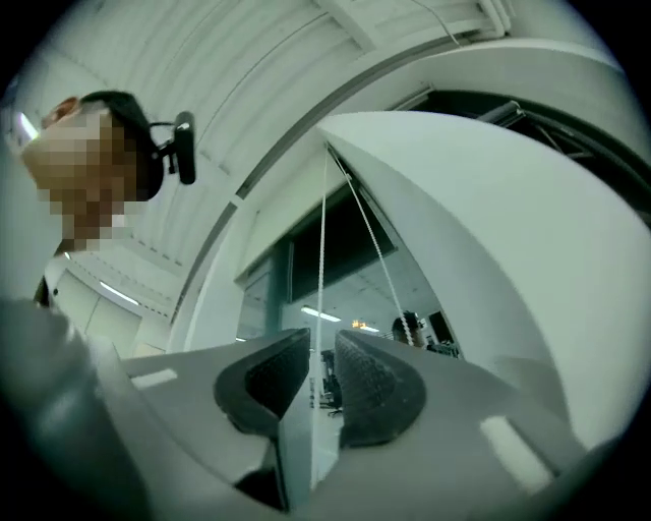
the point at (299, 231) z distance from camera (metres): 1.25
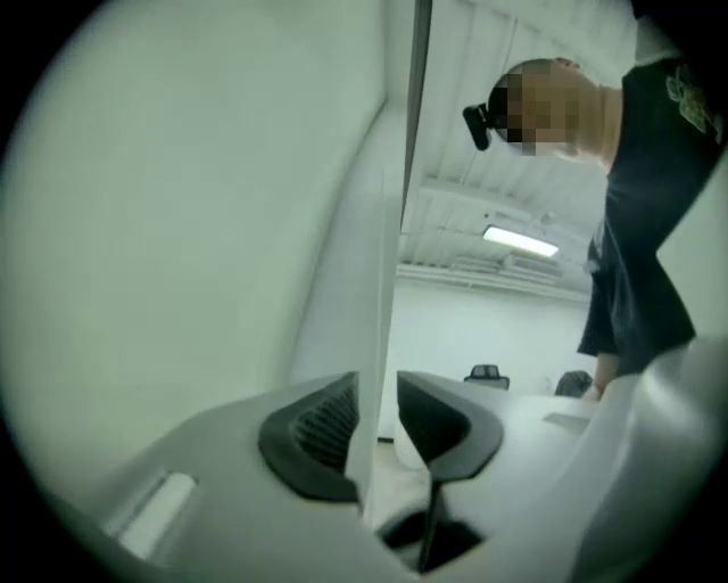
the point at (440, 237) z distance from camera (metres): 2.12
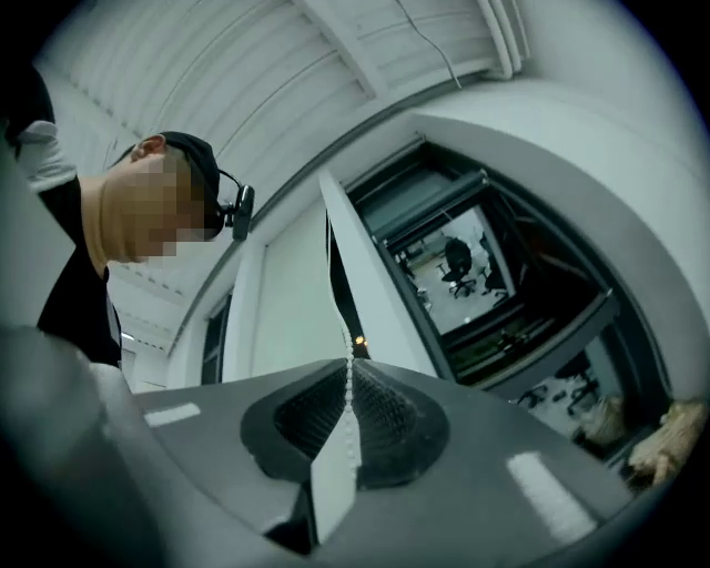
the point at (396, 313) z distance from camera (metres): 0.36
